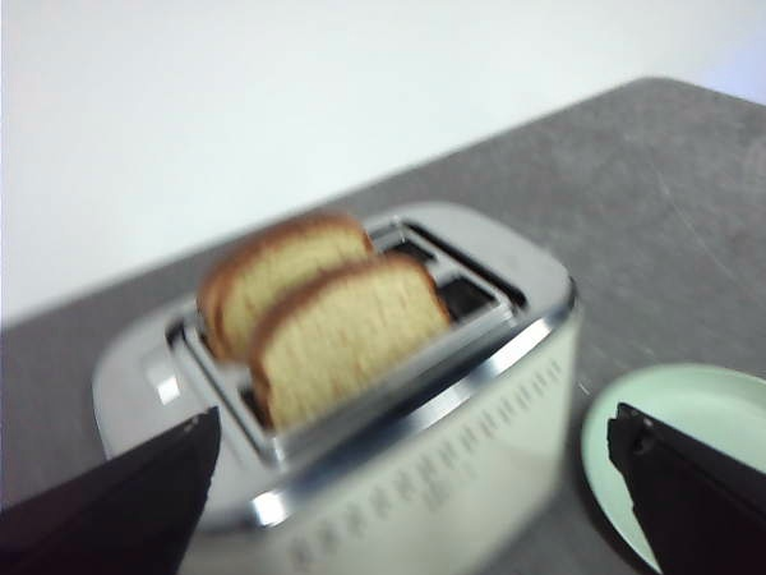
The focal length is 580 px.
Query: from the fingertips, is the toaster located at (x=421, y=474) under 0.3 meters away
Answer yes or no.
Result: Yes.
